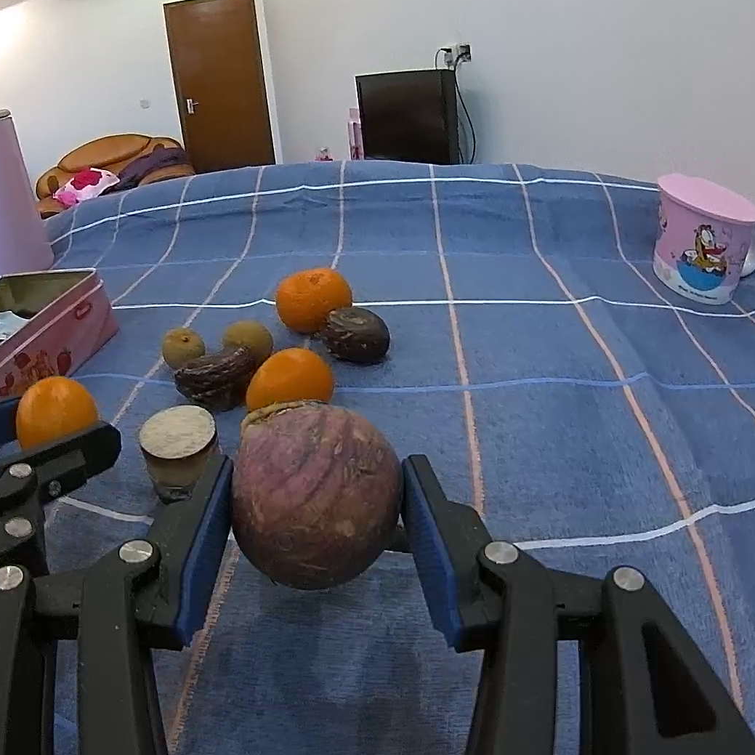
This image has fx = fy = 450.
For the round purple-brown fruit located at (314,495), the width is 4 centimeters.
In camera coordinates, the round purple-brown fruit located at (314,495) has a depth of 9 centimeters.
